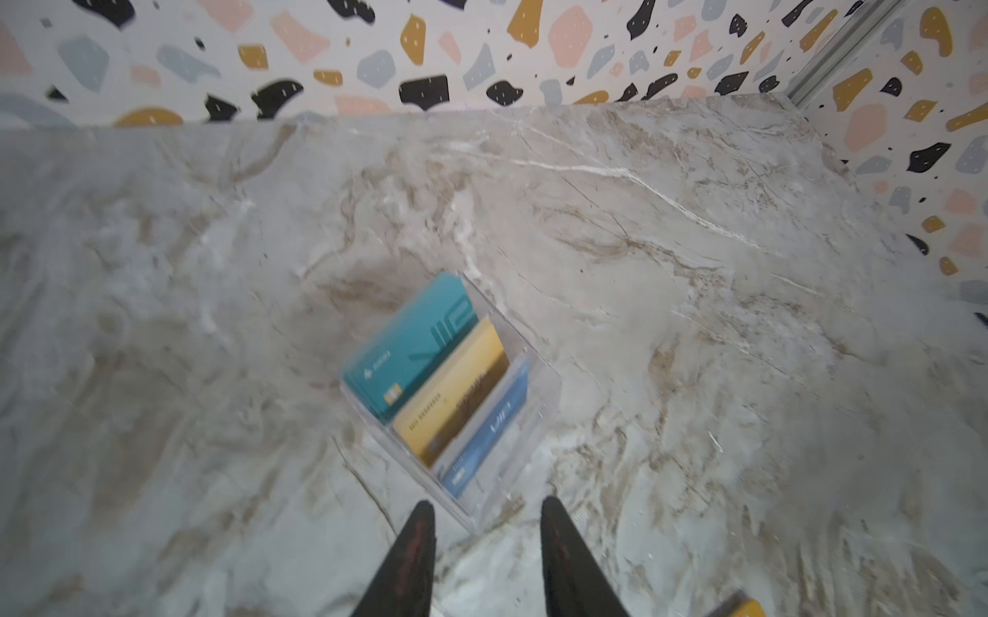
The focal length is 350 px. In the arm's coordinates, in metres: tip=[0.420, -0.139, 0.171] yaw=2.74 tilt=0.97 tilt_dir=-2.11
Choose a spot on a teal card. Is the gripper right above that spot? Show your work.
Teal card: at (412, 347)
Where the gripper would land: (437, 525)
Error right in the image: about -0.025 m
Error up in the image: about 0.087 m
Image right, in the arm's axes = (cos(yaw), sin(yaw)) = (cos(2.74), sin(2.74)) = (-0.920, 0.391)
Image up, in the arm's axes = (-sin(yaw), cos(yaw)) = (-0.391, -0.920)
Move = error right * image right + error up * image up = -0.025 * (-0.920, 0.391) + 0.087 * (-0.391, -0.920) = (-0.011, -0.090) m
Target = tip + move = (0.420, -0.139) + (-0.011, -0.090) = (0.409, -0.229) m
Length of the move = sqrt((-0.011)^2 + (-0.090)^2) = 0.091 m
Lined up (within 0.02 m)? 0.091 >= 0.02, so no
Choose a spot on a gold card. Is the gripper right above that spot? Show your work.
Gold card: at (453, 391)
Where the gripper would land: (437, 525)
Error right in the image: about 0.001 m
Error up in the image: about 0.067 m
Image right, in the arm's axes = (cos(yaw), sin(yaw)) = (cos(2.74), sin(2.74)) = (-0.920, 0.391)
Image up, in the arm's axes = (-sin(yaw), cos(yaw)) = (-0.391, -0.920)
Move = error right * image right + error up * image up = 0.001 * (-0.920, 0.391) + 0.067 * (-0.391, -0.920) = (-0.027, -0.061) m
Target = tip + move = (0.420, -0.139) + (-0.027, -0.061) = (0.393, -0.200) m
Length of the move = sqrt((-0.027)^2 + (-0.061)^2) = 0.067 m
Lined up (within 0.02 m)? 0.067 >= 0.02, so no
